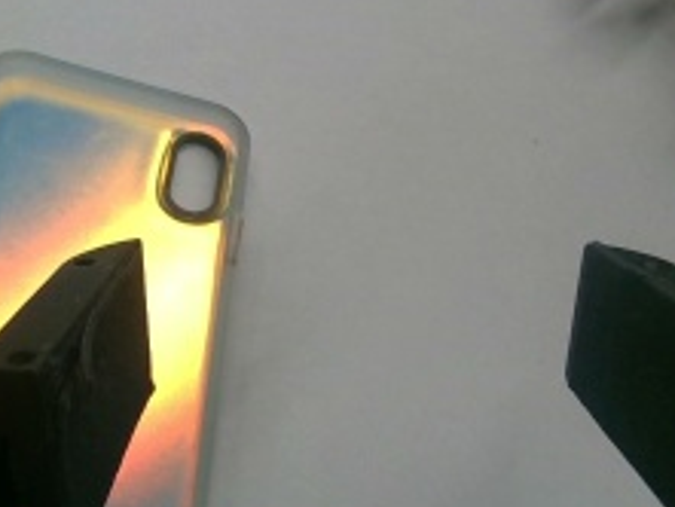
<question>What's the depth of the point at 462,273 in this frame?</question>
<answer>0.212m</answer>
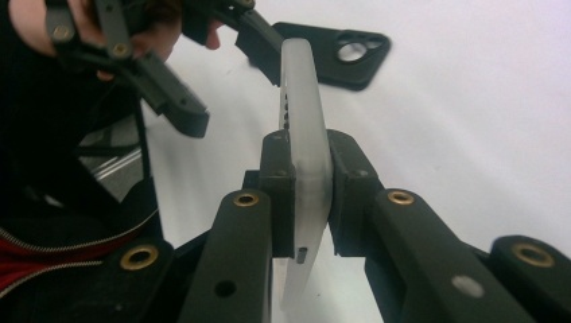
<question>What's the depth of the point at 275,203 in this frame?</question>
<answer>0.081m</answer>
